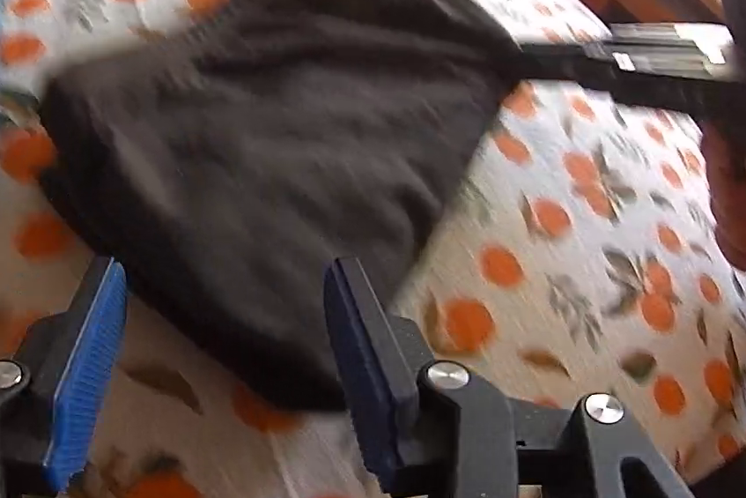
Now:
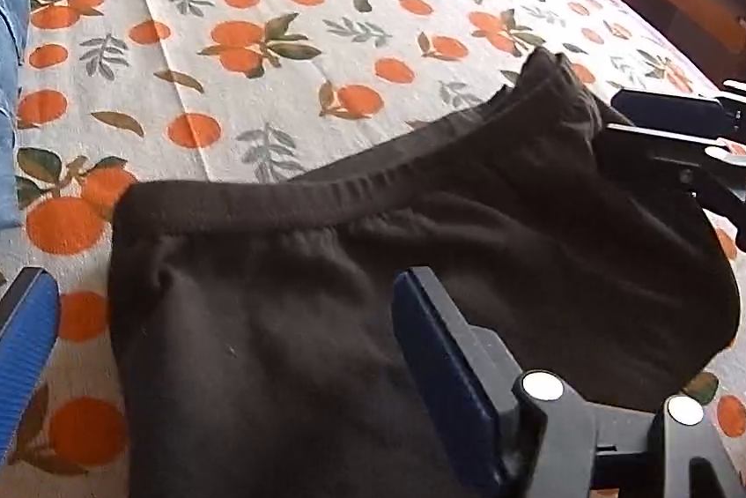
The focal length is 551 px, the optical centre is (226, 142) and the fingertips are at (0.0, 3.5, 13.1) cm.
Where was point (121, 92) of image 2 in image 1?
[96, 42]
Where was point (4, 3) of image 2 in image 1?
out of view
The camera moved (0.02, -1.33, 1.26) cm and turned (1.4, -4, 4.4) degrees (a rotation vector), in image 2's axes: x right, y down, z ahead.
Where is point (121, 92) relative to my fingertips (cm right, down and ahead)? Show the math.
Same point in image 1: (96, 42)
Lens distortion: too large to triangulate
Depth ≈ 22.7 cm
Right of the camera = (x - centre x) * depth / focal length = (121 - 226) * 22.7 / 551 = -4.3 cm
Down from the camera = (y - centre y) * depth / focal length = (92 - 142) * 22.7 / 551 = -2.1 cm
Offset = (right, down, depth) - fingertips = (-4.3, -2.1, 22.7) - (0.0, 3.5, 13.1) = (-4.3, -5.6, 9.6) cm
Is that point where the fingertips would close? no
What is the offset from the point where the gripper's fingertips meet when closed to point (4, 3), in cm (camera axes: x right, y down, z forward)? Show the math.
Same point in image 1: out of view, so can't triangulate
Depth ≈ 22.2 cm
Right of the camera ≈ -9.7 cm
Down from the camera ≈ -6.1 cm
Offset = (right, down, depth) - fingertips = (-9.7, -6.1, 22.2) - (0.0, 3.5, 13.1) = (-9.7, -9.6, 9.1) cm
Is that point where the fingertips would close? no
